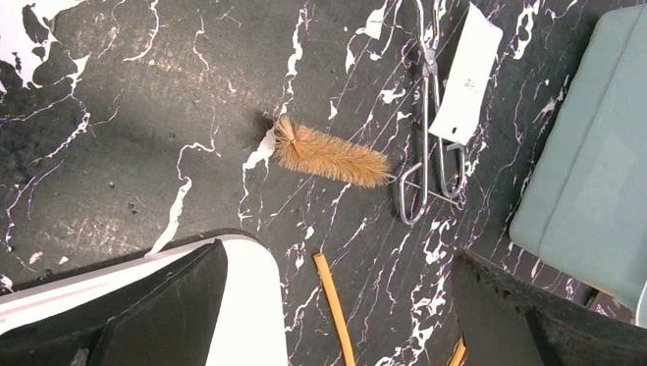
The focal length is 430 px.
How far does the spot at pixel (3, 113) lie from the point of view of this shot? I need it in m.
Depth: 0.190 m.
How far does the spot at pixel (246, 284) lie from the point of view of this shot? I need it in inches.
About 10.4 in.
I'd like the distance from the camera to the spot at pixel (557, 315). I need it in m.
Roughly 0.082 m from the viewpoint.
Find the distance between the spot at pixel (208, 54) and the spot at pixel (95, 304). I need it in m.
It comes to 0.165 m.
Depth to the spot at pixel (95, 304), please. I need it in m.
The depth is 0.092 m.
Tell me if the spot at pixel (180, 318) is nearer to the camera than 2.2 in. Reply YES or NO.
NO
